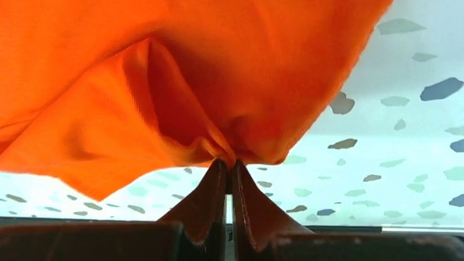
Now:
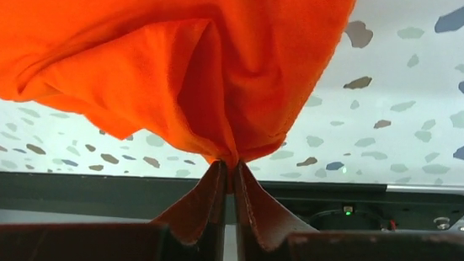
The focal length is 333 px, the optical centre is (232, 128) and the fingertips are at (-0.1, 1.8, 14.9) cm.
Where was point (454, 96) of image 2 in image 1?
[446, 154]
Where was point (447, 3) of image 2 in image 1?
[432, 75]
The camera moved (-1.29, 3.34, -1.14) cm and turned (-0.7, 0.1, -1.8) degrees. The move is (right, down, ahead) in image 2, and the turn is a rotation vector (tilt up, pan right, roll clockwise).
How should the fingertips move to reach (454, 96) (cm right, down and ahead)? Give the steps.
Match in image 1: (446, 154)
Lens distortion: small
Corrected for the turn = (446, 154) rotated by (0.7, -0.1, 1.8) degrees = (444, 157)
Parallax in y = 157 − 96 = 61 px
Pixels from centre = 157 − 128 = 29 px
Depth = (focal length × move down − pixels from centre × move ahead) ÷ parallax = (333 × 3.34 − 29 × (-1.14)) ÷ 61 = (1112.22 − (-33.06)) ÷ 61 = 1145.28 ÷ 61 = 18.8 cm
Right of the camera ≈ 12.8 cm
Down from the camera ≈ -1.8 cm
From the fingertips = (right, down, depth) − fingertips = (12.8, -1.8, 18.8) − (-0.1, 1.8, 14.9) = (12.9, -3.6, 3.9) cm
Between the fingers? no
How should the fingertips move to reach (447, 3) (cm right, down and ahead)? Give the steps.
Match in image 1: (432, 75)
Lens distortion: small
Corrected for the turn = (432, 75) rotated by (0.7, -0.1, 1.8) degrees = (433, 77)
Parallax in y = 77 − 3 = 74 px
Pixels from centre = 77 − 128 = -51 px
Depth = (focal length × move down − pixels from centre × move ahead) ÷ parallax = (333 × 3.34 − (-51) × (-1.14)) ÷ 74 = (1112.22 − 58.14) ÷ 74 = 1054.08 ÷ 74 = 14.2 cm
Right of the camera = (x − centre x) × depth ÷ focal length = (447 − 232) × 14.2 ÷ 333 = 9.2 cm
Down from the camera = (y − centre y) × depth ÷ focal length = (3 − 128) × 14.2 ÷ 333 = -5.3 cm
From the fingertips = (right, down, depth) − fingertips = (9.2, -5.3, 14.2) − (-0.1, 1.8, 14.9) = (9.3, -7.1, -0.7) cm
Between the fingers? no
